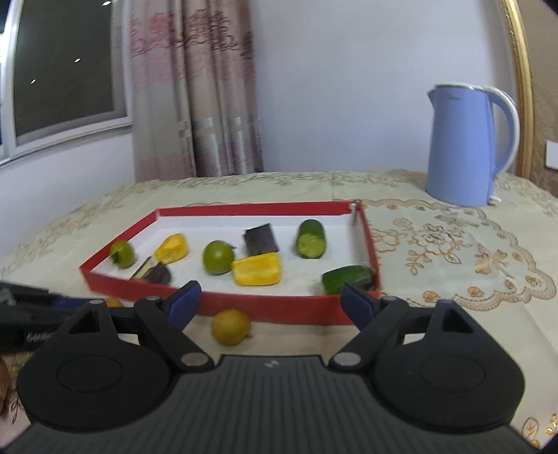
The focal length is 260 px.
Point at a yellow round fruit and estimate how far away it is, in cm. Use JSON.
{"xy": [231, 323], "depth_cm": 17.9}
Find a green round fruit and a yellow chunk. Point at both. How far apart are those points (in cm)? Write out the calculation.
Green round fruit: at (218, 253), depth ≈ 26.5 cm
Yellow chunk: at (256, 270), depth ≈ 24.7 cm
Gap in the image plane ≈ 4.3 cm
Depth gap = 26.5 − 24.7 = 1.8 cm
Distance = √(gap in the image plane² + depth gap²) = √(4.3² + 1.8²) = 4.7 cm
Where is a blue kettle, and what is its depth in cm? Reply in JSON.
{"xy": [464, 163], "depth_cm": 37.2}
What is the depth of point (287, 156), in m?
1.347
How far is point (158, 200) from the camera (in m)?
0.572
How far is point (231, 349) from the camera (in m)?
0.180
